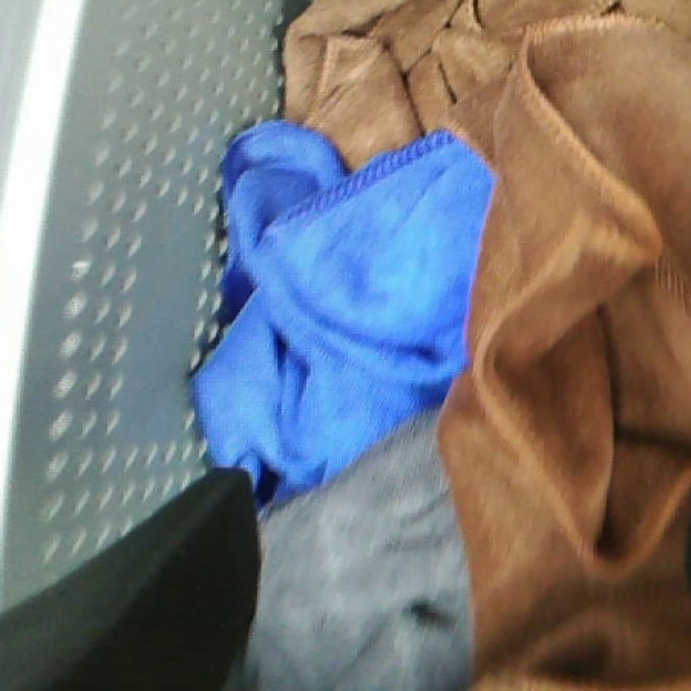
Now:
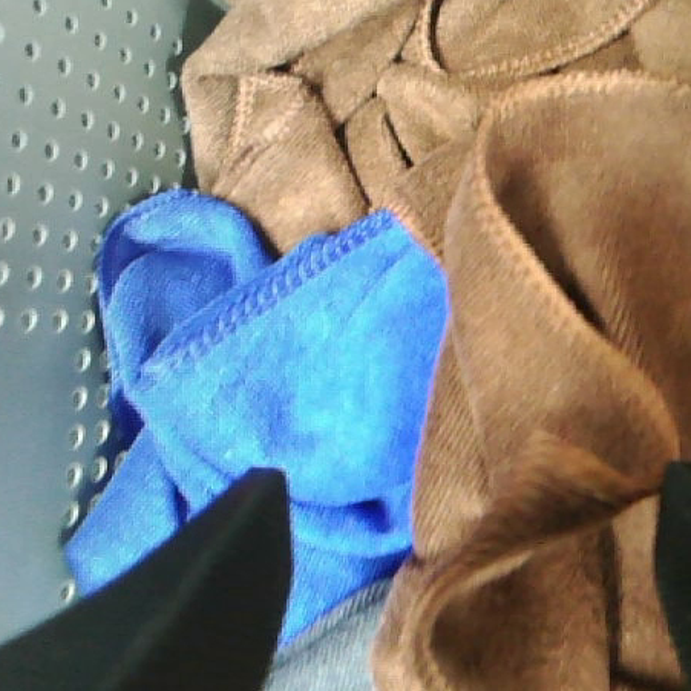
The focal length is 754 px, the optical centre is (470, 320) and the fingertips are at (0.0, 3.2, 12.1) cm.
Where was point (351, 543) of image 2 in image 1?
[414, 373]
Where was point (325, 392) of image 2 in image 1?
[395, 262]
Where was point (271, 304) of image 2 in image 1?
[357, 192]
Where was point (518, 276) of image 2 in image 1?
[551, 136]
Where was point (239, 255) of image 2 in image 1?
[323, 172]
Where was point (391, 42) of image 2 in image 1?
[445, 11]
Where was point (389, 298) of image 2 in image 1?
[443, 193]
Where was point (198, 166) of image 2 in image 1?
[288, 112]
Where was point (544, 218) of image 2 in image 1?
[564, 110]
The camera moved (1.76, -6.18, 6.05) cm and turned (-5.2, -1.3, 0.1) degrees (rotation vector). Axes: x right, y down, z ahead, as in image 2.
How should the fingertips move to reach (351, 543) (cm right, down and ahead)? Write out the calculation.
Same point in image 1: (414, 373)
Lens distortion: small
With the camera's turn undone = (414, 373) rotated by (5.2, 1.3, -0.1) degrees = (431, 305)
Shift in y = 305 - 543 = -238 px
Pixels from centre = 305 - 320 = -15 px
Depth = (focal length × move down - pixels from centre × move ahead) / shift = (754 × (-6.18) - (-15) × 6.05) / (-238) = (-4659.72 - (-90.75)) / (-238) = -4568.97 / (-238) = 19.2 cm
Right of the camera = (x - centre x) × depth / focal length = (351 - 470) × 19.2 / 754 = -3.0 cm
Down from the camera = (y - centre y) × depth / focal length = (543 - 320) × 19.2 / 754 = 5.7 cm
From the fingertips = (right, down, depth) - fingertips = (-3.0, 5.7, 19.2) - (0.0, 3.2, 12.1) = (-3.0, 2.5, 7.1) cm
Would the fingertips close on that exact spot? no
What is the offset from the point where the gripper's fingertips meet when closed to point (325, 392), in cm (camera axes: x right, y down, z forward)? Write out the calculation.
Same point in image 1: (395, 262)
Lens distortion: small
With the camera's turn undone = (395, 262) rotated by (5.2, 1.3, -0.1) degrees = (411, 193)
Shift in y = 193 - 392 = -199 px
Pixels from centre = 193 - 320 = -127 px
Depth = (focal length × move down - pixels from centre × move ahead) / shift = (754 × (-6.18) - (-127) × 6.05) / (-199) = (-4659.72 - (-768.35)) / (-199) = -3891.37 / (-199) = 19.6 cm
Right of the camera = (x - centre x) × depth / focal length = (325 - 470) × 19.6 / 754 = -3.8 cm
Down from the camera = (y - centre y) × depth / focal length = (392 - 320) × 19.6 / 754 = 1.9 cm
From the fingertips = (right, down, depth) - fingertips = (-3.8, 1.9, 19.6) - (0.0, 3.2, 12.1) = (-3.8, -1.3, 7.5) cm
Would the fingertips close on that exact spot? no
